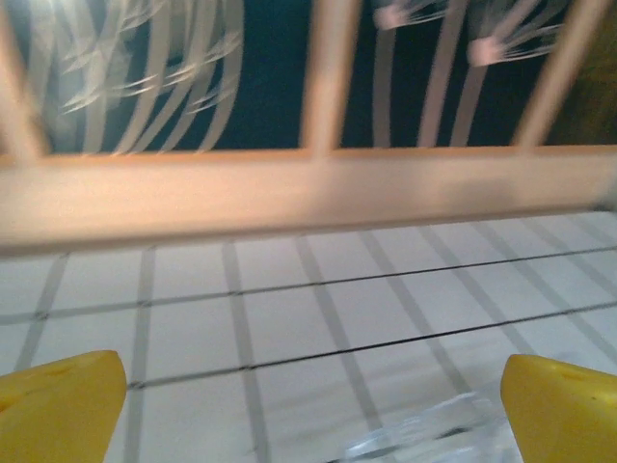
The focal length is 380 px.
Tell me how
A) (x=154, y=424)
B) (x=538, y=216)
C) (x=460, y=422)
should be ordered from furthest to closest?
(x=538, y=216) > (x=460, y=422) > (x=154, y=424)

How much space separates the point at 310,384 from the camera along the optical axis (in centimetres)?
35.8

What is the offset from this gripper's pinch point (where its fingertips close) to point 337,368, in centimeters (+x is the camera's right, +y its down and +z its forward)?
(2.9, 9.9, 28.1)

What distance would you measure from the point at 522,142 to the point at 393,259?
30.0 cm

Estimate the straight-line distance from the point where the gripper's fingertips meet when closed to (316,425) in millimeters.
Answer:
268

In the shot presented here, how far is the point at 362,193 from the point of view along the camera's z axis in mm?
578

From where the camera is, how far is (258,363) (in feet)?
1.221

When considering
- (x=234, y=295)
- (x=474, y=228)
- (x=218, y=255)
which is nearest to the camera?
(x=234, y=295)

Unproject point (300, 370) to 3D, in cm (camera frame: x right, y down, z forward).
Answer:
(-0.6, 13.3, 37.0)

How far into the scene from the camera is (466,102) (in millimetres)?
536

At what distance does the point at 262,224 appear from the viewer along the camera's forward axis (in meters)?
0.559

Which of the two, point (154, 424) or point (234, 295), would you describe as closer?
point (154, 424)

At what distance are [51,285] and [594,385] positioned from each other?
1.608ft

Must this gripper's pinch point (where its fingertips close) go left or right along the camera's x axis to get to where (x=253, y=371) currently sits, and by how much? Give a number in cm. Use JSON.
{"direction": "left", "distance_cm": 5.3}

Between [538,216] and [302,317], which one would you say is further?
[538,216]

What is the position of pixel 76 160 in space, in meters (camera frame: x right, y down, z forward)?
(-0.270, -0.086, 0.443)

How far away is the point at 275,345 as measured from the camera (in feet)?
1.279

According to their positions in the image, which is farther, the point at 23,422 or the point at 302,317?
the point at 302,317

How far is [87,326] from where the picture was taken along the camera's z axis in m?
0.385

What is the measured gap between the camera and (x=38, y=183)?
44.5cm

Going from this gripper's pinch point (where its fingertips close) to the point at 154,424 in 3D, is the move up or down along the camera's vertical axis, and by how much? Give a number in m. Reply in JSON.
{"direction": "down", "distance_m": 0.125}

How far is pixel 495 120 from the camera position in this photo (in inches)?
22.25

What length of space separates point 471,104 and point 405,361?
1.223ft

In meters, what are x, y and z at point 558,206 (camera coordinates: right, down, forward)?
(0.478, -0.051, 0.716)

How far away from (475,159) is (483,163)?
0.061 ft

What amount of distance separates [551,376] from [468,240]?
0.536m

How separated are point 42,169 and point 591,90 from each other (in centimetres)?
77.1
